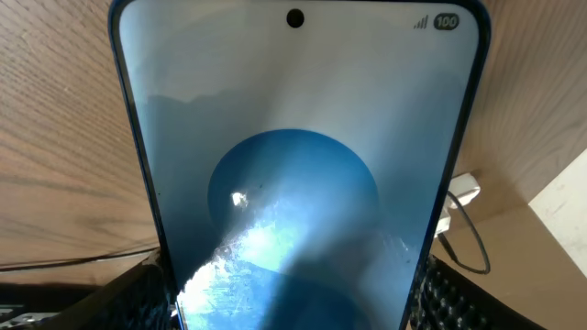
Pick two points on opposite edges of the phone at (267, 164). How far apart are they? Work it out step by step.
Actual size ≈ 7.9 cm
Edge pixels: (140, 164), (454, 164)
Apparent size = 454 - 140 = 314 px
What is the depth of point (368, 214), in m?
0.080
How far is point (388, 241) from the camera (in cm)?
8.3
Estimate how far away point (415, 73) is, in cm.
6.4
